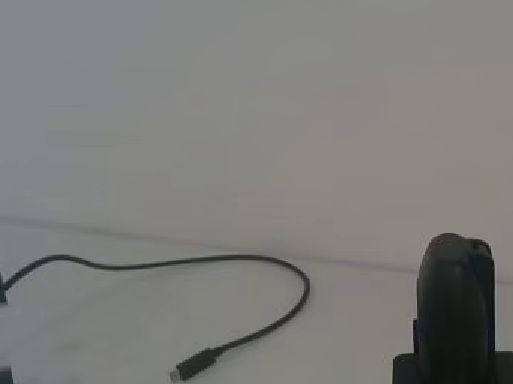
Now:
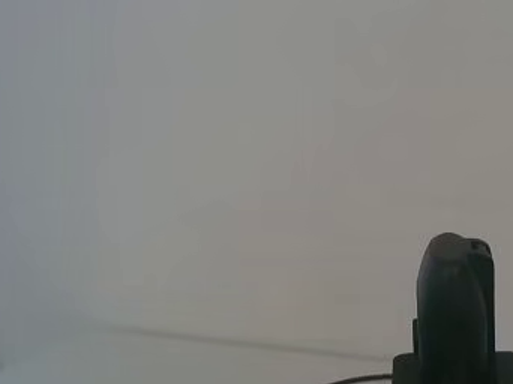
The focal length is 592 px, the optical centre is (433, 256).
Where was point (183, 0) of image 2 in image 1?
out of view
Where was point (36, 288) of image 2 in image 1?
out of view
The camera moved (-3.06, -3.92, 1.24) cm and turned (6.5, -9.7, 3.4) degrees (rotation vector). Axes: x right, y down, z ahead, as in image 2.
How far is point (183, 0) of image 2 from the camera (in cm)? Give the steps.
Same point in image 1: out of view, so can't triangulate
Depth by eye: about 52.1 cm
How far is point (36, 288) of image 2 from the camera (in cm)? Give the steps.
Same point in image 1: out of view, so can't triangulate
Depth by eye: about 74.0 cm
